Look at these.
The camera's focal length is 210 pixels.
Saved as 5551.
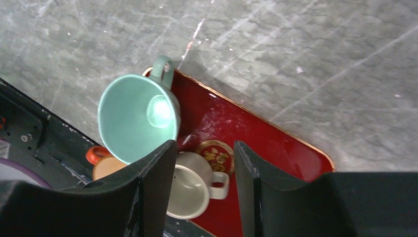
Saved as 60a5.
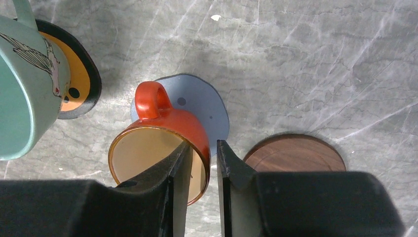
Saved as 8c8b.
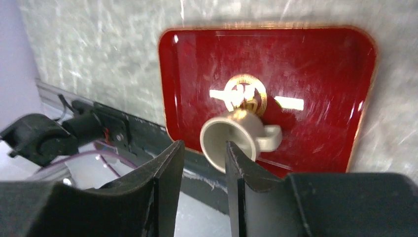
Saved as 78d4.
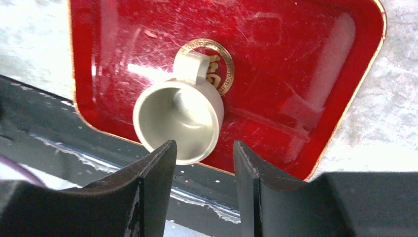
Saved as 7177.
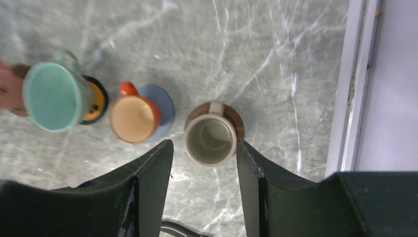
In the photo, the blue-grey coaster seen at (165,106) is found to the left of the gripper.
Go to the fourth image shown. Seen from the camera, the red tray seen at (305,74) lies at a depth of 18 cm.
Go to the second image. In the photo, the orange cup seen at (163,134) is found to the left of the gripper.
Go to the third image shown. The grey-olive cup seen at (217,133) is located 11 cm from the end effector's fingertips.
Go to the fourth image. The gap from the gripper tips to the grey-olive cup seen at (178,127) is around 6 cm.
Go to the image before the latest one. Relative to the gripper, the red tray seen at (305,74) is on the right.
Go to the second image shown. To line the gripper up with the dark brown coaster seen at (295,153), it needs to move 7 cm right.
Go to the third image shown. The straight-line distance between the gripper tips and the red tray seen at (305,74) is 13 cm.
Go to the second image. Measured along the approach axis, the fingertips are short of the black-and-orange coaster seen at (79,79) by 5 cm.
